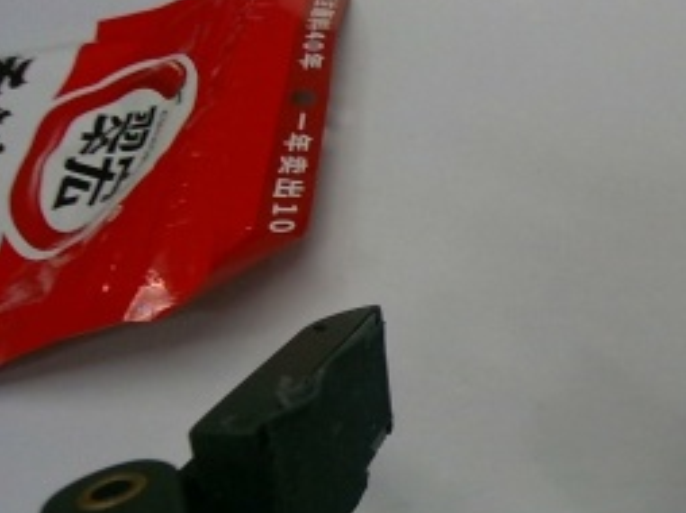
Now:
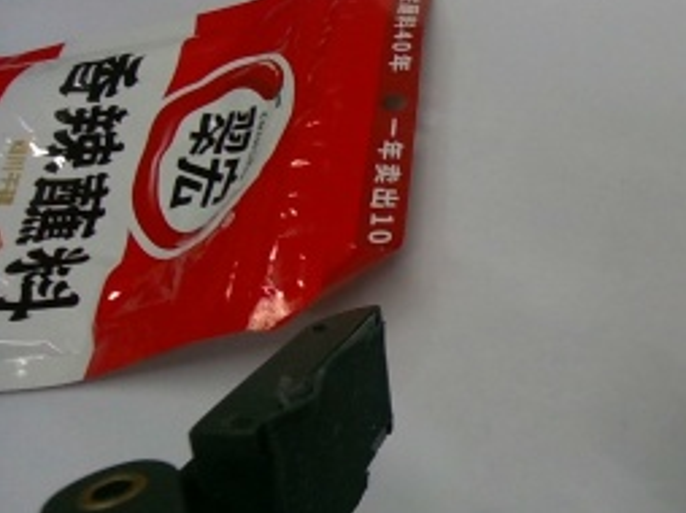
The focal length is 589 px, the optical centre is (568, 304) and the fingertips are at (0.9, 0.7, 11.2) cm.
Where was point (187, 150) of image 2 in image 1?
[77, 150]
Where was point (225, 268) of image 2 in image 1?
[105, 263]
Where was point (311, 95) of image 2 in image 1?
[215, 92]
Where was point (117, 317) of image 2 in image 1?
out of view
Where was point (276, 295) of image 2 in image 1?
[159, 286]
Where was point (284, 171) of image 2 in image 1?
[180, 164]
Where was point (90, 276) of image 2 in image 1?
out of view
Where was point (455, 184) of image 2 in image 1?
[367, 180]
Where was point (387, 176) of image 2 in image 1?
[293, 168]
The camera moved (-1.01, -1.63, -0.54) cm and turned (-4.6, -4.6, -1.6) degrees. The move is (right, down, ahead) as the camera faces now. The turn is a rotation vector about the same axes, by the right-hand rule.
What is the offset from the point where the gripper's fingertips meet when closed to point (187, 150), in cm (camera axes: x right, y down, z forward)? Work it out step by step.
In image 1: (77, 150)
Lens distortion: small
Without the rotation = (77, 150) rotated by (4.6, 4.6, 1.6) degrees = (146, 97)
Disparity in y = 97 − 150 = -53 px
Pixels from centre = 97 − 304 = -207 px
Depth = (focal length × move down − pixels from centre × move ahead) ÷ disparity = (589 × (-1.63) − (-207) × (-0.54)) ÷ (-53) = (-960.07 − 111.78) ÷ (-53) = -1071.85 ÷ (-53) = 20.2 cm
Right of the camera = (x − centre x) × depth ÷ focal length = (187 − 568) × 20.2 ÷ 589 = -13.1 cm
Down from the camera = (y − centre y) × depth ÷ focal length = (150 − 304) × 20.2 ÷ 589 = -5.3 cm
Offset = (right, down, depth) − fingertips = (-13.1, -5.3, 20.2) − (0.9, 0.7, 11.2) = (-14.0, -6.0, 9.0) cm
Between the fingers? no
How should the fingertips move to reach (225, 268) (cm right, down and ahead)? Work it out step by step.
In image 1: (105, 263)
Lens distortion: small
Without the rotation = (105, 263) rotated by (4.6, 4.6, 1.6) degrees = (175, 207)
Disparity in y = 207 − 268 = -61 px
Pixels from centre = 207 − 304 = -97 px
Depth = (focal length × move down − pixels from centre × move ahead) ÷ disparity = (589 × (-1.63) − (-97) × (-0.54)) ÷ (-61) = (-960.07 − 52.38) ÷ (-61) = -1012.45 ÷ (-61) = 16.6 cm
Right of the camera = (x − centre x) × depth ÷ focal length = (225 − 568) × 16.6 ÷ 589 = -9.7 cm
Down from the camera = (y − centre y) × depth ÷ focal length = (268 − 304) × 16.6 ÷ 589 = -1.0 cm
Offset = (right, down, depth) − fingertips = (-9.7, -1.0, 16.6) − (0.9, 0.7, 11.2) = (-10.6, -1.7, 5.4) cm
Between the fingers? no
